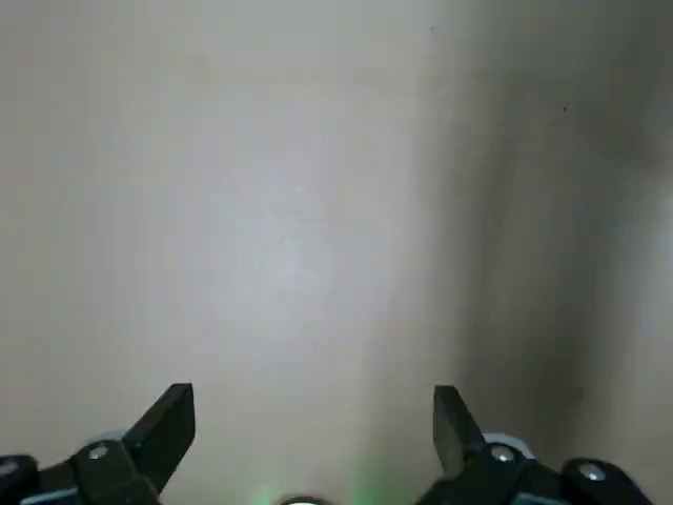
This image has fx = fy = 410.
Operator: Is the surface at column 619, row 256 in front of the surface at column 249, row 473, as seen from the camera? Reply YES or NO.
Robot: YES
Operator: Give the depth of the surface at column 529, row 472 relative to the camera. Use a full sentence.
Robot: Looking through the camera, the surface at column 529, row 472 is about 9.3 centimeters away.
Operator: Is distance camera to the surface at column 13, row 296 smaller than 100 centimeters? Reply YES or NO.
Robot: YES
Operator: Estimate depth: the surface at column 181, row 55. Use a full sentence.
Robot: From the viewpoint of this photo, the surface at column 181, row 55 is 52.3 centimeters away.
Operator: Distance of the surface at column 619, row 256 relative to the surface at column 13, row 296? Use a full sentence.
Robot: Between the surface at column 13, row 296 and the surface at column 619, row 256, the distance is 89.0 centimeters.
